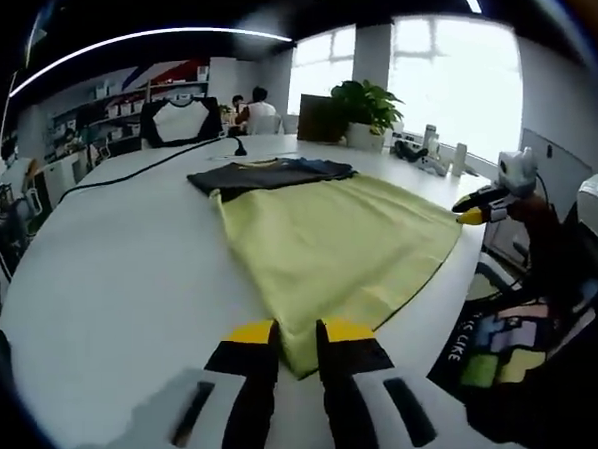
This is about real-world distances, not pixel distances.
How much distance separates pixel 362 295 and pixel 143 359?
16.0cm

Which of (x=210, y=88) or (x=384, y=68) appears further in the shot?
(x=210, y=88)

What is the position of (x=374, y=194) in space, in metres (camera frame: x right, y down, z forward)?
(0.131, -0.052, 0.346)

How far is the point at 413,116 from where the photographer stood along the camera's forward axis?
6.770 ft

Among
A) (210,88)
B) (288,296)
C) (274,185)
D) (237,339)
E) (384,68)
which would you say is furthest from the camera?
(210,88)

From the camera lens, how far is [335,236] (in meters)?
0.218

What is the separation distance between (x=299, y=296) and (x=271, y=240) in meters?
0.072

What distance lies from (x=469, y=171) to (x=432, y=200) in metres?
1.280

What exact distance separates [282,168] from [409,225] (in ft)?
0.920

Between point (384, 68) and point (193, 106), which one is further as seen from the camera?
point (384, 68)

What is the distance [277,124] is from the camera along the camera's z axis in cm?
269.6

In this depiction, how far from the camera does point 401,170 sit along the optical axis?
62.8cm

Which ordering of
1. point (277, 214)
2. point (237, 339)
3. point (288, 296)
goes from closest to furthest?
point (237, 339) < point (288, 296) < point (277, 214)

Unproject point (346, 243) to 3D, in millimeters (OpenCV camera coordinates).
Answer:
(48, 19, 208)

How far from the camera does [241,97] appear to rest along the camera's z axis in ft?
11.009

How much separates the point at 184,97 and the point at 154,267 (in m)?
5.203

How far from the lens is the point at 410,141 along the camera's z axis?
37.20 inches

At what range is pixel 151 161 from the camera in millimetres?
521

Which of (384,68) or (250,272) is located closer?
(250,272)

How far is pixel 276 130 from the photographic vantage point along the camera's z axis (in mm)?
2742

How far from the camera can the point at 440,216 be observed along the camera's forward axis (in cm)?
30.0

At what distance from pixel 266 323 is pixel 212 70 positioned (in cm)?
556.3

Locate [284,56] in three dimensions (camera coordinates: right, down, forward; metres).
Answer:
(-0.332, -3.774, 3.603)
